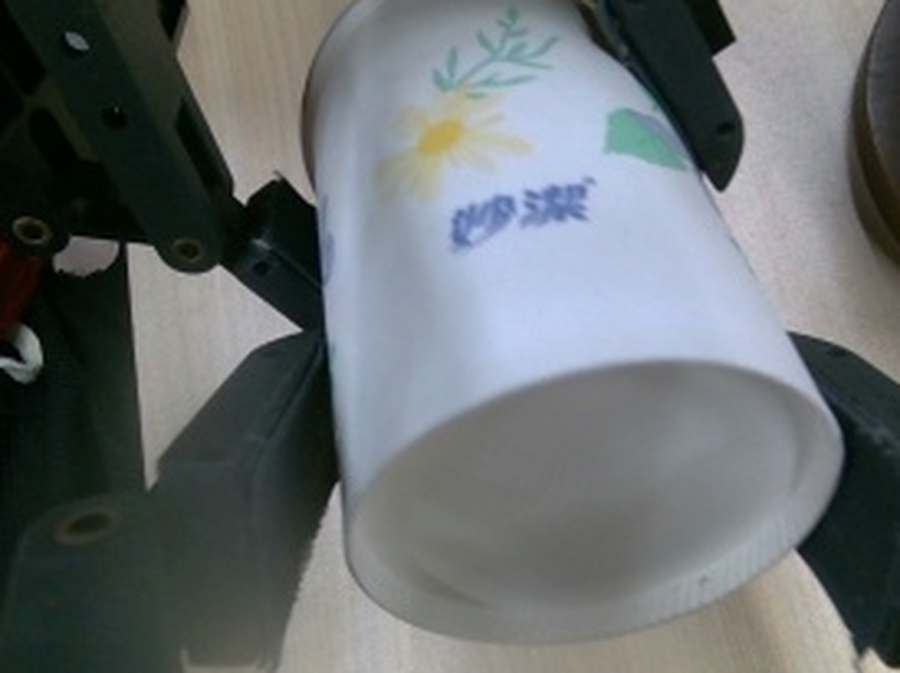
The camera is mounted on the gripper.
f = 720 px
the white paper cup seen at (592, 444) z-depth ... 6.1 cm
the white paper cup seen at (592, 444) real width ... 4.2 cm
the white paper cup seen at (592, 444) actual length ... 8.5 cm
